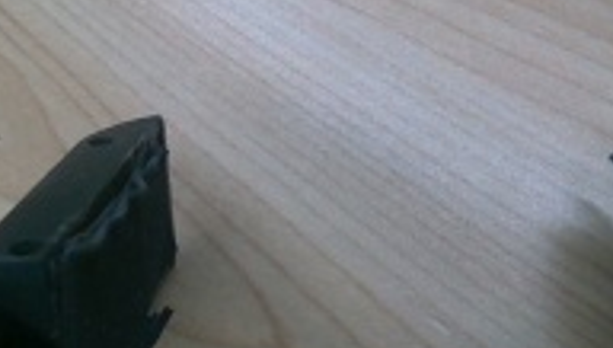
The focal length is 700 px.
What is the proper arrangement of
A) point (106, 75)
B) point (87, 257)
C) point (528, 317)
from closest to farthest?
point (87, 257) < point (528, 317) < point (106, 75)

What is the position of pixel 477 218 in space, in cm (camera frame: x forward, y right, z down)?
(10.8, 2.7, 0.7)

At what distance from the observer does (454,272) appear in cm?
10.5

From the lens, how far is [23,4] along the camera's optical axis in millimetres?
129

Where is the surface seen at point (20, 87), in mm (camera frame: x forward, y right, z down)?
(121, -49, -15)

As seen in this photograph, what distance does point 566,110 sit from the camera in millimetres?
115

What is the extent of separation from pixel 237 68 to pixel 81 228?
2.30 inches

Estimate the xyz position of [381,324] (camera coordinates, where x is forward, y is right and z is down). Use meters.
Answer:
(0.103, 0.011, 0.021)

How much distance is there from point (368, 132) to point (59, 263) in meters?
0.063

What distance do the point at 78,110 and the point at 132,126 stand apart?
36 mm

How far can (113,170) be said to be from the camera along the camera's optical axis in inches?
3.05

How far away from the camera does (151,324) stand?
0.331 feet

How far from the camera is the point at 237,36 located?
0.408 ft

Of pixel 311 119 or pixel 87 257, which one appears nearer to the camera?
pixel 87 257

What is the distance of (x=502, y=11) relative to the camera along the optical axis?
12.4 cm

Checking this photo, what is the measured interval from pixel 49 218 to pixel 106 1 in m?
0.072

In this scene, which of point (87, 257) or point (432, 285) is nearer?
point (87, 257)

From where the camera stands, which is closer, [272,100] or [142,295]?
[142,295]

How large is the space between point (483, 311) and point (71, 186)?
6.1 centimetres

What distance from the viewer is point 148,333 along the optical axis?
0.325 feet

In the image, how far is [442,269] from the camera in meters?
0.105

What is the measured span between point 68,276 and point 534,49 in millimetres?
89

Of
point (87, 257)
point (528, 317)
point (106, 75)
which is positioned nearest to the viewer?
point (87, 257)
